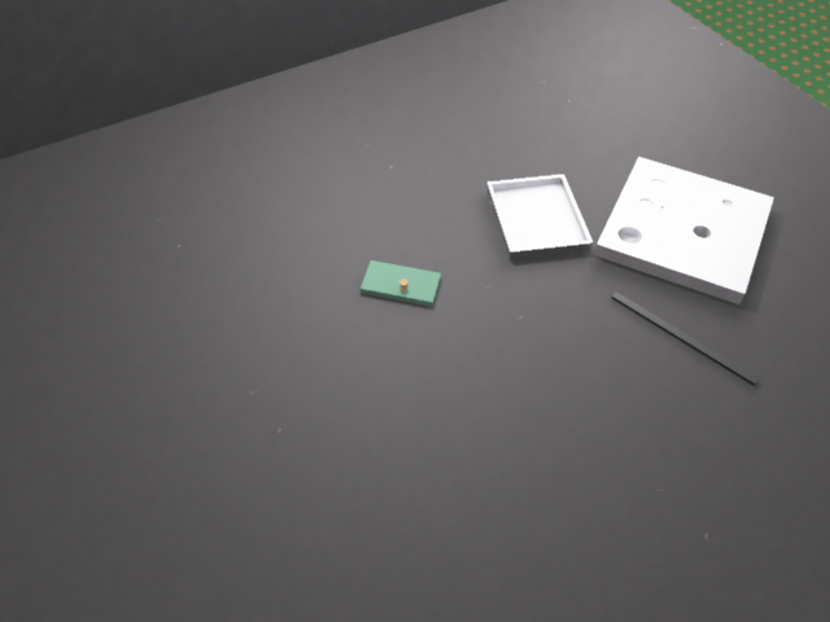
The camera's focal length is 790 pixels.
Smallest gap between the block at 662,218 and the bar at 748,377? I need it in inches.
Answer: ~2.1 inches.
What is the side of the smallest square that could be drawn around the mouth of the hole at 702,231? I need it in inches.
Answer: ~1.0 inches.
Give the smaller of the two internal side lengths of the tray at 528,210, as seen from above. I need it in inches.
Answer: ~4.0 inches.
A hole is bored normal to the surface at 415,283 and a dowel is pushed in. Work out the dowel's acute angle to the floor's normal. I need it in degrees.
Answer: ~0 degrees.
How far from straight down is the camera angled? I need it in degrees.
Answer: ~39 degrees.
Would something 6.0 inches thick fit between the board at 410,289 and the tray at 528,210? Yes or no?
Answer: No.
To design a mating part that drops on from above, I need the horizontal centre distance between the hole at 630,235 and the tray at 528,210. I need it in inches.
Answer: ~4.9 inches.
